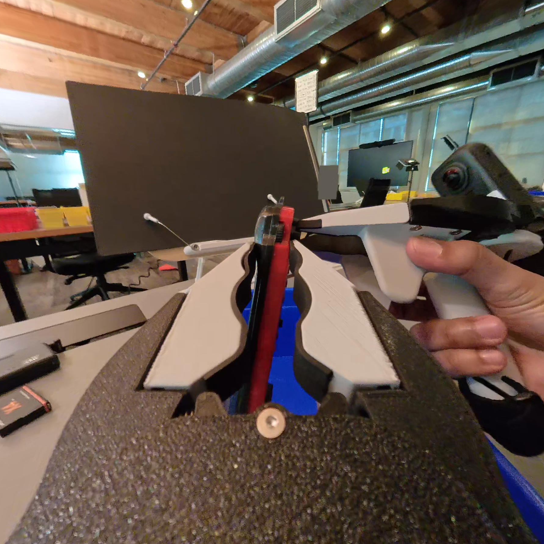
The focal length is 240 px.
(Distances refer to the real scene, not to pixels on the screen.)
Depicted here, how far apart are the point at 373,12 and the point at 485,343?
4860mm

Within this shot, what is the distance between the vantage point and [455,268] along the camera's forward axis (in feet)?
0.449

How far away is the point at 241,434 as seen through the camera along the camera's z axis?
5.1 centimetres

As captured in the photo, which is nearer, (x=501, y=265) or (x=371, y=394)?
(x=371, y=394)

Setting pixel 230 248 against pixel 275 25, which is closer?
pixel 230 248

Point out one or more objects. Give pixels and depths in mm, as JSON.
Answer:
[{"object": "grey bench", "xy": [13, 480], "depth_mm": 212}, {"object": "black board", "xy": [186, 171], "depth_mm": 437}, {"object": "dark flat case", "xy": [13, 364], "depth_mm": 322}]

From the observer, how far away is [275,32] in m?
2.796

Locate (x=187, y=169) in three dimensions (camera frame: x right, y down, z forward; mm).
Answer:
(-153, -187, 439)

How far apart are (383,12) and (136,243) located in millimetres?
4772

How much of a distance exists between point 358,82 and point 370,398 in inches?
233.04

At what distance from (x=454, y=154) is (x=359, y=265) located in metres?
0.133

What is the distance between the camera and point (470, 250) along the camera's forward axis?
133 mm

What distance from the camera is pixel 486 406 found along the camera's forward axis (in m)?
0.139

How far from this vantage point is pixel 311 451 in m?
0.048

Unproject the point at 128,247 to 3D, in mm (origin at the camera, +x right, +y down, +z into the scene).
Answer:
(-223, -39, 380)

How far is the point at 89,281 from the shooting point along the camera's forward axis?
9.044 feet

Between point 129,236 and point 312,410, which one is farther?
point 129,236

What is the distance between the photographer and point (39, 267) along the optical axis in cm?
335.5
